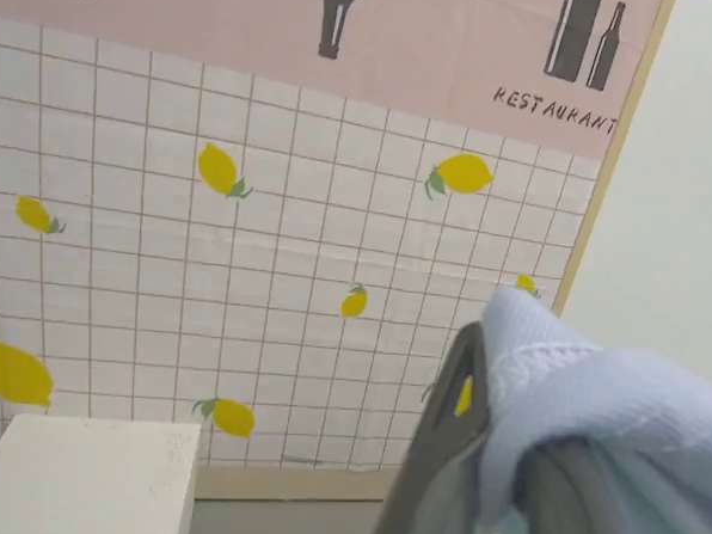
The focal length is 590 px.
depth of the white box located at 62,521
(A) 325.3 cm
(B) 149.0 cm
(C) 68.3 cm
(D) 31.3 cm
C
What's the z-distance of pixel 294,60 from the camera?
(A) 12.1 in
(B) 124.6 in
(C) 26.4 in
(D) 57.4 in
C
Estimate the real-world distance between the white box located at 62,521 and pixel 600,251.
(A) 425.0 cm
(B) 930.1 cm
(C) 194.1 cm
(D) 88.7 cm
D
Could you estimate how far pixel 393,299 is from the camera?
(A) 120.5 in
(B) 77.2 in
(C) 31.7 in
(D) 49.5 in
C
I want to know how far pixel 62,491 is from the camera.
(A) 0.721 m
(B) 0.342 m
A
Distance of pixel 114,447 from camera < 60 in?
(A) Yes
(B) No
A
